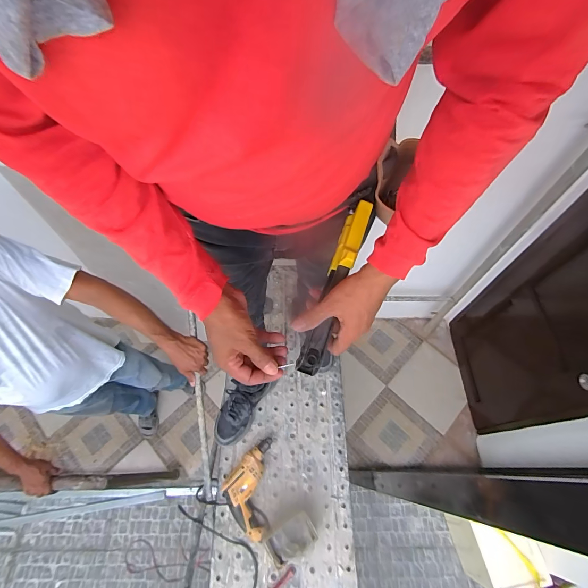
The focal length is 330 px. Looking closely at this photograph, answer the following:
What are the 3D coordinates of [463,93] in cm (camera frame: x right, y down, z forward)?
(14.3, -16.9, 27.8)

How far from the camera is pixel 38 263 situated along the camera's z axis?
0.813 meters

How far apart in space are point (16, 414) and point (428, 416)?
8.182 ft

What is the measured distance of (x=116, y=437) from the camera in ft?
6.077

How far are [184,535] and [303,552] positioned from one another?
3.844ft

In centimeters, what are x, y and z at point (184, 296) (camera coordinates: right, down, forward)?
(-12.1, 0.3, 36.3)

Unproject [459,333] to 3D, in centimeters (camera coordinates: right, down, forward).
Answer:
(109.8, 26.3, 217.9)

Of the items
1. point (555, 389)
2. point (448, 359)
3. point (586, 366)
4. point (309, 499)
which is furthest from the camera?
point (448, 359)

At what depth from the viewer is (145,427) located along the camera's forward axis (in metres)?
1.824

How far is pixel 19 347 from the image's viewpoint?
0.870 meters

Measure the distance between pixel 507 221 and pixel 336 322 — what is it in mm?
1286

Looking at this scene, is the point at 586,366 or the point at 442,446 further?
the point at 442,446

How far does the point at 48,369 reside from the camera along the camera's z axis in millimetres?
945

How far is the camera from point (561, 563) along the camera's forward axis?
1277mm

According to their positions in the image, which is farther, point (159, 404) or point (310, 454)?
point (159, 404)

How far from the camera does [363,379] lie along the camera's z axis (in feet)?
6.857

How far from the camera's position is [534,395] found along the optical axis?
156.0 cm

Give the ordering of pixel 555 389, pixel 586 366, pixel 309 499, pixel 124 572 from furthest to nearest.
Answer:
1. pixel 124 572
2. pixel 555 389
3. pixel 586 366
4. pixel 309 499

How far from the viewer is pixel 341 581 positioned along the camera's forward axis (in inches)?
36.58

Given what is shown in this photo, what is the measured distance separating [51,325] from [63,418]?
1.523 meters

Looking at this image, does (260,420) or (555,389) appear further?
(555,389)

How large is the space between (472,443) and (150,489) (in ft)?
5.970

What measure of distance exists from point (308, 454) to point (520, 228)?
3.843ft
